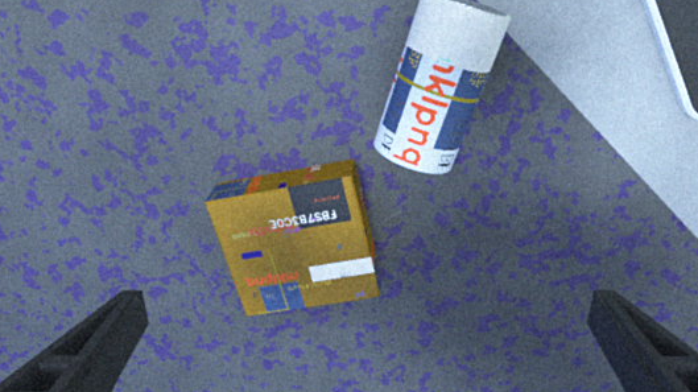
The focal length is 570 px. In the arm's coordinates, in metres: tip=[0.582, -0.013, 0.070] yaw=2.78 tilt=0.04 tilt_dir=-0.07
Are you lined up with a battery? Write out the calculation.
Battery: pixel (438, 81)
Where the gripper would land: (376, 133)
Gap right in the picture ≈ 0.023 m
Gap up in the picture ≈ 0.031 m
Picture right, in the arm's axes = (cos(yaw), sin(yaw)) = (cos(2.78), sin(2.78)) = (-0.935, 0.354)
Picture up, in the arm's axes = (-sin(yaw), cos(yaw)) = (-0.354, -0.935)
Move = gap right × picture right + gap up × picture up = 0.023 × (-0.935, 0.354) + 0.031 × (-0.354, -0.935) = (-0.032, -0.021) m
New position = tip + move = (0.582, -0.013) + (-0.032, -0.021) = (0.550, -0.034) m
Distance to move = √((-0.032)² + (-0.021)²) = 0.038 m
Lined up (within 0.02 m)? 0.038 ≥ 0.02, so no
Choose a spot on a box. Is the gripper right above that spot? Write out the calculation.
Box: pixel (296, 238)
Where the gripper would land: (376, 133)
Gap right in the picture ≈ -0.034 m
Gap up in the picture ≈ -0.041 m
Picture right, in the arm's axes = (cos(yaw), sin(yaw)) = (cos(2.78), sin(2.78)) = (-0.935, 0.354)
Picture up, in the arm's axes = (-sin(yaw), cos(yaw)) = (-0.354, -0.935)
Move = gap right × picture right + gap up × picture up = -0.034 × (-0.935, 0.354) + (-0.041) × (-0.354, -0.935) = (0.046, 0.026) m
New position = tip + move = (0.582, -0.013) + (0.046, 0.026) = (0.628, 0.013) m
Distance to move = √(0.046² + 0.026²) = 0.053 m
Lined up (within 0.02 m)? 0.053 ≥ 0.02, so no
